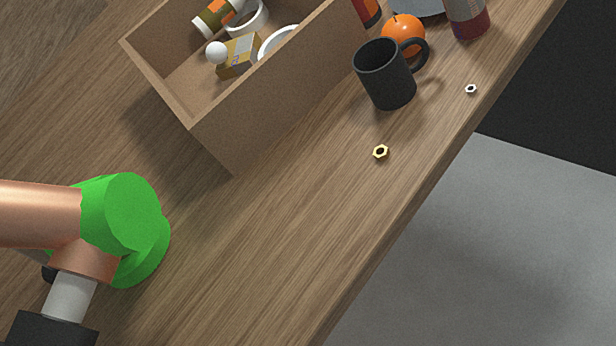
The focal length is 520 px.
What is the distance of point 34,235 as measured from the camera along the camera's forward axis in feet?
1.914

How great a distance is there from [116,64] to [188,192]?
0.553 metres

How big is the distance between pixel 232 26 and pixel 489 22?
536mm

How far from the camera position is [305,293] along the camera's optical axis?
0.635m

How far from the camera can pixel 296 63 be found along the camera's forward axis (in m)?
0.766

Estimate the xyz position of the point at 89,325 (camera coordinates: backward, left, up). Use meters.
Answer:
(-0.777, 0.322, -0.225)

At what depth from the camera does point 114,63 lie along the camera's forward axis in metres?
1.247

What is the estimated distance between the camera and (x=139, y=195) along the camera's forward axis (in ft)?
2.140

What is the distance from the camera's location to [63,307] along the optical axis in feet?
1.968

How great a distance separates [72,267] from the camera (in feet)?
1.969

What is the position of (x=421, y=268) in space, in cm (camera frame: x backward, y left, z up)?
(-161.3, -34.8, -29.4)

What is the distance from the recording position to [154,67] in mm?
1063

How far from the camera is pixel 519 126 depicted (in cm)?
160.0

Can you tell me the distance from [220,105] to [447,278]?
1.063 metres

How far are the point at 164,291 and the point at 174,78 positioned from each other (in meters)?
0.491

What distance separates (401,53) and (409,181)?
0.173 m

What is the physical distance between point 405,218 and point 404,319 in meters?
0.988

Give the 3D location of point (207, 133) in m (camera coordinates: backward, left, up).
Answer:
(-0.747, 0.144, 0.056)
